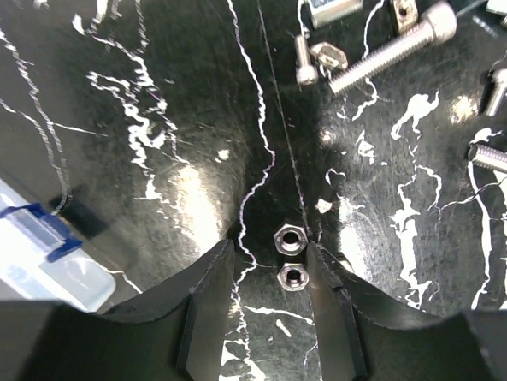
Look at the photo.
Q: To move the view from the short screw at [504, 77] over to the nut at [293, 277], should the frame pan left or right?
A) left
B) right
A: A)
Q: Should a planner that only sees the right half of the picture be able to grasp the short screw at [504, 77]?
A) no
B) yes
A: B)
